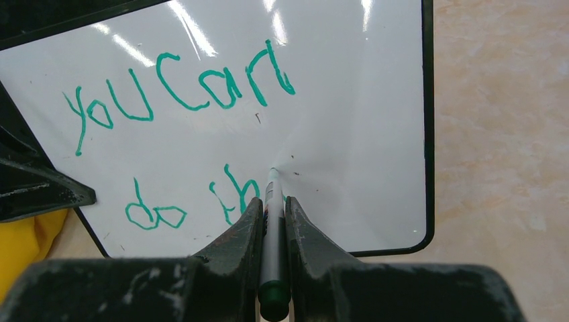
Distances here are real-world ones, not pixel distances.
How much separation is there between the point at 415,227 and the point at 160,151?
20.4cm

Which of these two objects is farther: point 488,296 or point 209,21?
point 209,21

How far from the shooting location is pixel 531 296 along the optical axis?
217 mm

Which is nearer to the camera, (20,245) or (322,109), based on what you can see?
(322,109)

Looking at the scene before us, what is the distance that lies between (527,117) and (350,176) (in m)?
0.21

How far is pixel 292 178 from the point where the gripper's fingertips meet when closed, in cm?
6.9

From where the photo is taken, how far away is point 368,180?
0.683 ft

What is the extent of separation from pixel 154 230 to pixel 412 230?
0.22 meters

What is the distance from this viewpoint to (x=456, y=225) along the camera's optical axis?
0.25 m

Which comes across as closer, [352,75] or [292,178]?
[352,75]

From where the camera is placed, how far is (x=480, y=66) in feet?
1.06

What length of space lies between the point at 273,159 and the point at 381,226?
98 millimetres

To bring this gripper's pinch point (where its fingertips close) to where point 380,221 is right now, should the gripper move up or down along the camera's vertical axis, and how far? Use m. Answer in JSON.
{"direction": "down", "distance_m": 0.025}

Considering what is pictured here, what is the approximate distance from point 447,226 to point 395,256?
0.05 meters

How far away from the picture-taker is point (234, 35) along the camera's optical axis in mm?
178

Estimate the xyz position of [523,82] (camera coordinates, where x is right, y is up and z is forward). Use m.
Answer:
(0.252, 0.084, 0.302)

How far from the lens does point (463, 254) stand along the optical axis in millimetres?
240

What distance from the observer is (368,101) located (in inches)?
7.26

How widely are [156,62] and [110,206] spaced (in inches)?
5.65

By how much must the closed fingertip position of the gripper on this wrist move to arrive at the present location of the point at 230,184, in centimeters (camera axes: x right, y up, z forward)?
(-3.9, 0.4, 7.8)

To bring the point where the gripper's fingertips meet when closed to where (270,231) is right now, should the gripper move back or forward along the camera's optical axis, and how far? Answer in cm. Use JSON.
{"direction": "back", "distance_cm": 3.3}

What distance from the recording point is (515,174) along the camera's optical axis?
0.855ft

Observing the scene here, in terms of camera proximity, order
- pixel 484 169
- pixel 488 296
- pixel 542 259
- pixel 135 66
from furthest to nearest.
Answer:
1. pixel 484 169
2. pixel 542 259
3. pixel 135 66
4. pixel 488 296

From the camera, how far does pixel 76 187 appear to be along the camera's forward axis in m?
0.24

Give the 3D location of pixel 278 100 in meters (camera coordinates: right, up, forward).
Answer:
(-0.005, 0.041, 0.193)

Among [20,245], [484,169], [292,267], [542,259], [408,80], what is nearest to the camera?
[292,267]

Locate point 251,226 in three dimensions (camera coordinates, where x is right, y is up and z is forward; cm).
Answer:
(-1.2, -2.2, 10.1)
